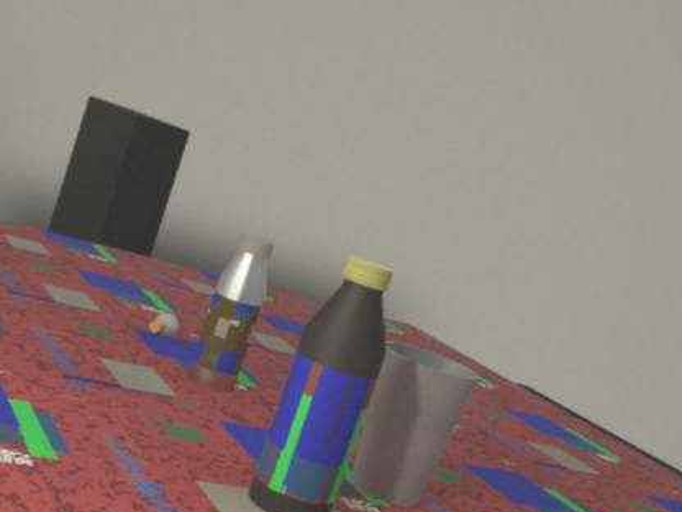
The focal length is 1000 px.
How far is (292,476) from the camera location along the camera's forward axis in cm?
61.2

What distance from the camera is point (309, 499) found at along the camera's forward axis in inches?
24.18

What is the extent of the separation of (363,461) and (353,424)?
11.6 centimetres

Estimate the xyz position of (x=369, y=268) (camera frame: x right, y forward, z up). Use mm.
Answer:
(18, 613, -8)

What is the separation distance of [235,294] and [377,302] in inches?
10.21

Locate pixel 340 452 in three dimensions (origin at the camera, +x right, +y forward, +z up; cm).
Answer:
(0.0, 61.7, -12.2)

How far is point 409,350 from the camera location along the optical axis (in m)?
0.765

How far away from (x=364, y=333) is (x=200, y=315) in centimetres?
58.6

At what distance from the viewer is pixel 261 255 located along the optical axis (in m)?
0.859

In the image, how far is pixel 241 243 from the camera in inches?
33.89

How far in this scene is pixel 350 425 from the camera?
2.022 feet

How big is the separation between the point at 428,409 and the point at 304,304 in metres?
0.840

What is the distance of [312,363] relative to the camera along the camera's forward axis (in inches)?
24.03

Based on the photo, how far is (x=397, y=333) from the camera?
1557 millimetres
